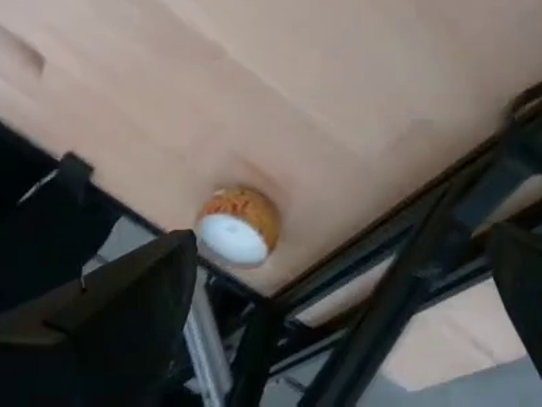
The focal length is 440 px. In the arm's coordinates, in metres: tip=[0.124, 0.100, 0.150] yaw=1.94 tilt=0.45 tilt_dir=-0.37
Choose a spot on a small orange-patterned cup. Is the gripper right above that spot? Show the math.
Small orange-patterned cup: pixel (239, 218)
Where the gripper would land: (415, 22)
Offset right in the image ≈ -0.093 m
Offset up in the image ≈ -0.136 m
Image right, in the arm's axes = (cos(yaw), sin(yaw)) = (cos(1.94), sin(1.94)) = (-0.361, 0.933)
Image up, in the arm's axes = (-sin(yaw), cos(yaw)) = (-0.933, -0.361)
Move = offset right * image right + offset up * image up = -0.093 * (-0.361, 0.933) + (-0.136) * (-0.933, -0.361) = (0.160, -0.038) m
New position = tip + move = (0.124, 0.100) + (0.160, -0.038) = (0.284, 0.062) m
Distance to move = sqrt(0.160^2 + (-0.038)^2) = 0.164 m
Lined up (within 0.02 m)? 0.164 >= 0.02, so no
